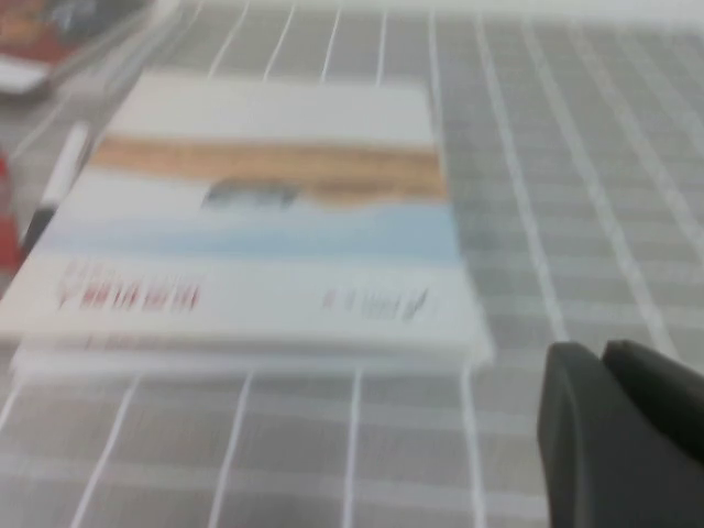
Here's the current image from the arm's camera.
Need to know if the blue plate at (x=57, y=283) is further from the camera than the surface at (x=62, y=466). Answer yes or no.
This image doesn't seem to have a blue plate in it.
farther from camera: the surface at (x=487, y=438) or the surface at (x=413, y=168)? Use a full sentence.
Checking the surface at (x=487, y=438) against the surface at (x=413, y=168), the farther from the camera turns out to be the surface at (x=413, y=168).
